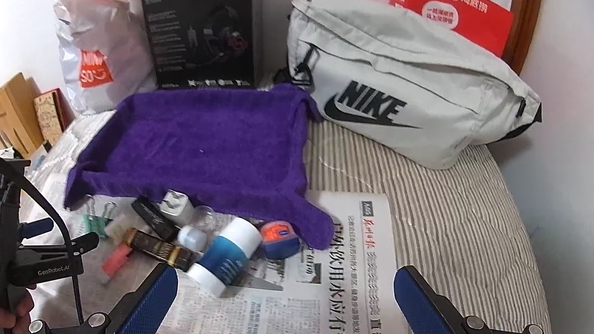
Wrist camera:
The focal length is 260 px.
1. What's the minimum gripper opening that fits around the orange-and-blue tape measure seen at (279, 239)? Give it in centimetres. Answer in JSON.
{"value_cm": 4}
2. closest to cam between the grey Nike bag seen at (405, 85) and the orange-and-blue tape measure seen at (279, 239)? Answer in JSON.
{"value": "orange-and-blue tape measure"}
